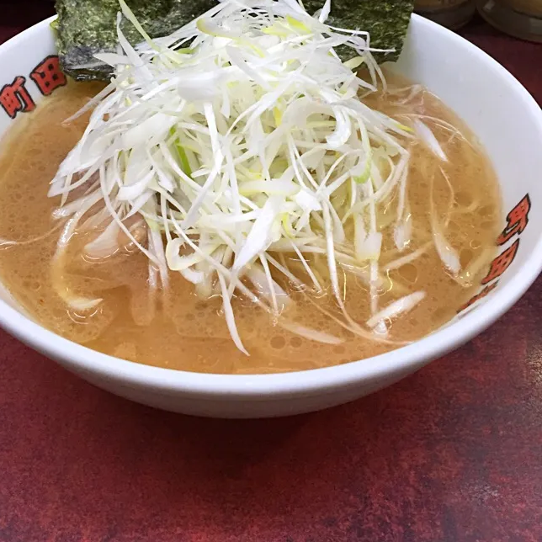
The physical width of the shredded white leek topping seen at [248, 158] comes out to 11 centimetres.
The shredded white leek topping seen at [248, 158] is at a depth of 36 centimetres.
